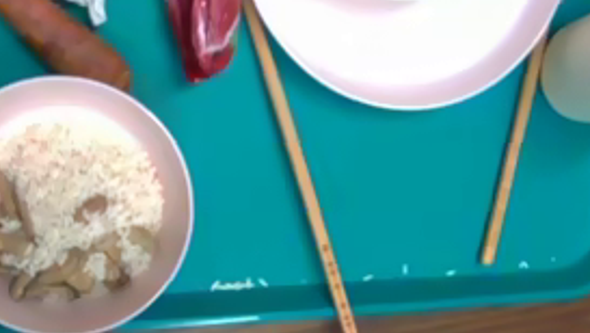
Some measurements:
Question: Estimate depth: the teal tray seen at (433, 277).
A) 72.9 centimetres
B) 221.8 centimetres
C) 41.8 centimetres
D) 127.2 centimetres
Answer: C) 41.8 centimetres

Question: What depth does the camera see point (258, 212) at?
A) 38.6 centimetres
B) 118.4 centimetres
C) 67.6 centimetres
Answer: A) 38.6 centimetres

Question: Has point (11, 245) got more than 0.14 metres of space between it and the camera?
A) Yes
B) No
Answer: A) Yes

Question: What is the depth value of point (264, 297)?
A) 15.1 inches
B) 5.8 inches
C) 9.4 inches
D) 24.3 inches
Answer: A) 15.1 inches

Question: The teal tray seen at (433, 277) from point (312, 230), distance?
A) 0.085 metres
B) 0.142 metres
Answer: A) 0.085 metres

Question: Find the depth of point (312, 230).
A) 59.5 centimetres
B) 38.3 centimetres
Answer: B) 38.3 centimetres

